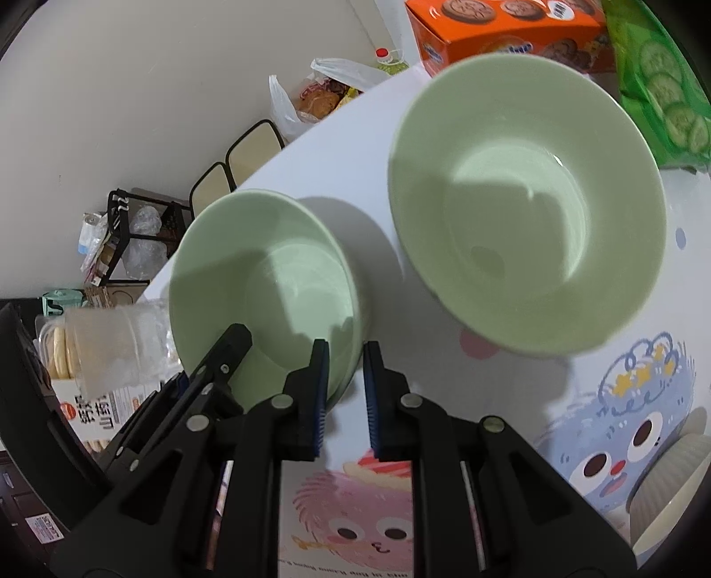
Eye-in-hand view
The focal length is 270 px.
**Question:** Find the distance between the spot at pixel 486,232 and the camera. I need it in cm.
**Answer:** 12.8

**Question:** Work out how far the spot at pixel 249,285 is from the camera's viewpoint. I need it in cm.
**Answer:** 17.4

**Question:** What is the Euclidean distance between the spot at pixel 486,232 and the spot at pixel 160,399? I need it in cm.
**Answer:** 21.3

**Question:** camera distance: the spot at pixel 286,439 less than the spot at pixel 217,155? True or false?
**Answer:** true

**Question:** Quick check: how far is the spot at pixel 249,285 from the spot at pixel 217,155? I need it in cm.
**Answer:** 84.5

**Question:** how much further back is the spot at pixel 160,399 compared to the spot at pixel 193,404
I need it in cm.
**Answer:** 3.9

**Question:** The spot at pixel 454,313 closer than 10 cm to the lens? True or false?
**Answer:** true

